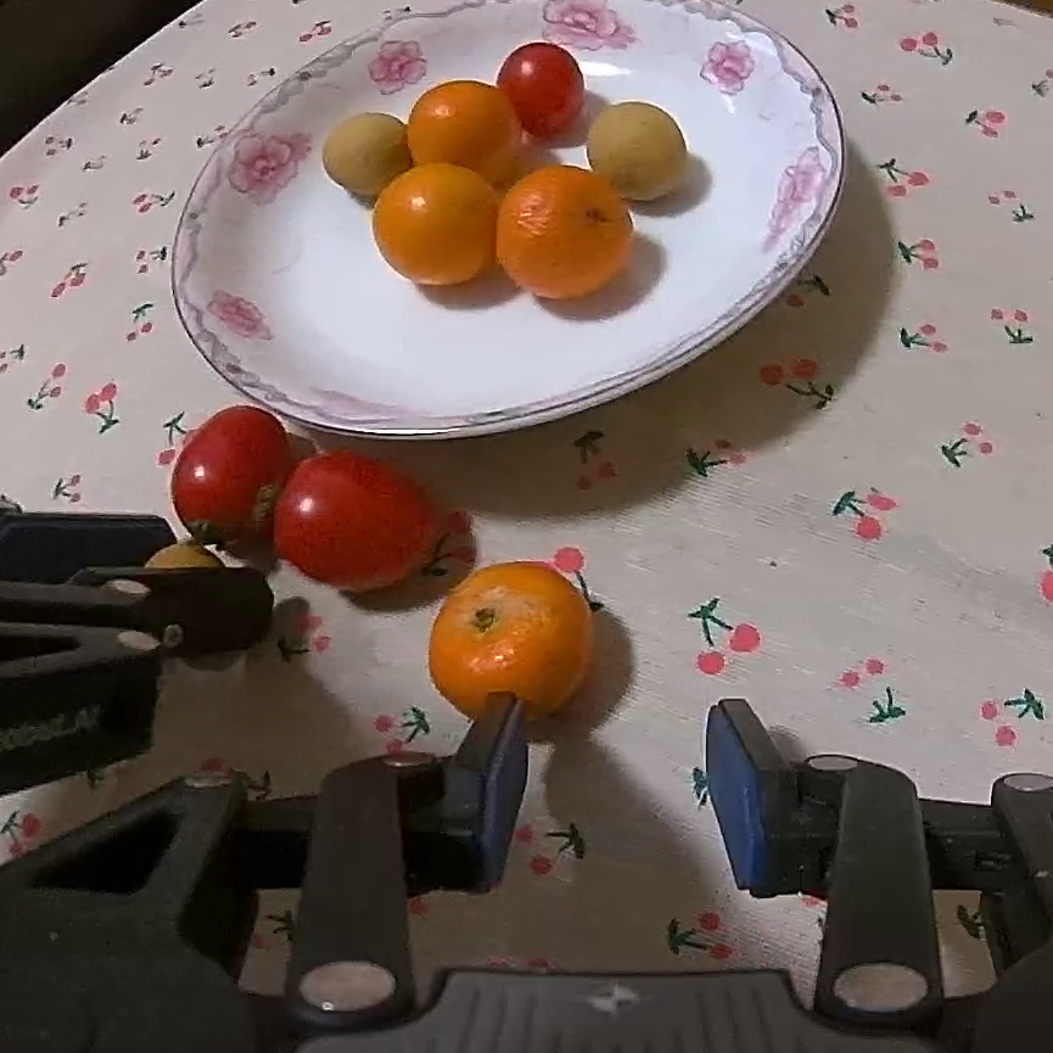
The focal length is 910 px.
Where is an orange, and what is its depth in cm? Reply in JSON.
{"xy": [566, 224], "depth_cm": 20.9}
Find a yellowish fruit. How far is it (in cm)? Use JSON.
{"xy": [634, 136], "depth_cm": 22.8}
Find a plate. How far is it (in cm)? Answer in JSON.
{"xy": [283, 285], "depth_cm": 24.2}
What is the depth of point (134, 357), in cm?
25.2
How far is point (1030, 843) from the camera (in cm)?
7.5
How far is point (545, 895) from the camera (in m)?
0.169
